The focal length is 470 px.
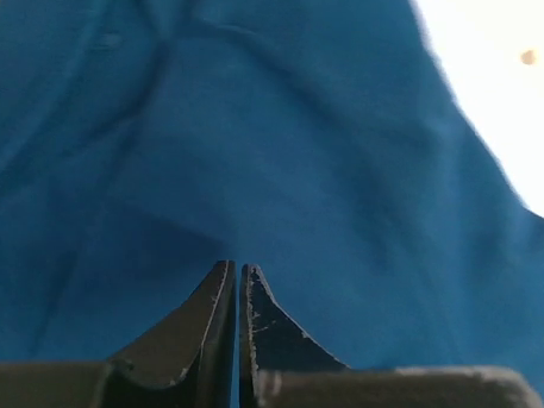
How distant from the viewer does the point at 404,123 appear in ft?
0.545

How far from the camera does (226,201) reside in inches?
6.04

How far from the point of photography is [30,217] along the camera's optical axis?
13.5cm

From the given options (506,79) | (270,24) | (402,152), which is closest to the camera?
(270,24)

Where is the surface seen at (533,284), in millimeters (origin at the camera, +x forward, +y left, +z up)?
(232, -131, -40)

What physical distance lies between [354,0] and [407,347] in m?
0.140

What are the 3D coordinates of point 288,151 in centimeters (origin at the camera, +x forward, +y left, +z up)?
(15.8, -0.6, 1.8)

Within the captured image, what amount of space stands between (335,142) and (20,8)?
103mm

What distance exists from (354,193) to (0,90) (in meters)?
0.118

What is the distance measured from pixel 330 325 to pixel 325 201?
5.0 cm

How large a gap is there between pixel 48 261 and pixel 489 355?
0.206m

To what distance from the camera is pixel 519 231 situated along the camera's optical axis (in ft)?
0.705

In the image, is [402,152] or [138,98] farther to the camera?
[402,152]

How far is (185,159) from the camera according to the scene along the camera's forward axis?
14.4 cm

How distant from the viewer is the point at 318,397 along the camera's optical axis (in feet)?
0.106

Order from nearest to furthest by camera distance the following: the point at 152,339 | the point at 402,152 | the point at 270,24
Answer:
the point at 152,339, the point at 270,24, the point at 402,152

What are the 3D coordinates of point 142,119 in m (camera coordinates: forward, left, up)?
(0.137, 0.039, 0.025)

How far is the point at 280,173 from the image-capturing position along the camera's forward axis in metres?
0.159

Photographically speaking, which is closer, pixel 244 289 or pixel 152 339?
pixel 152 339

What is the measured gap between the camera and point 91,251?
144mm

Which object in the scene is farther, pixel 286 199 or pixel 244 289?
pixel 286 199

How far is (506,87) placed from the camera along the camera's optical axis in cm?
20.1

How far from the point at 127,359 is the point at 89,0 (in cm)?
9.6
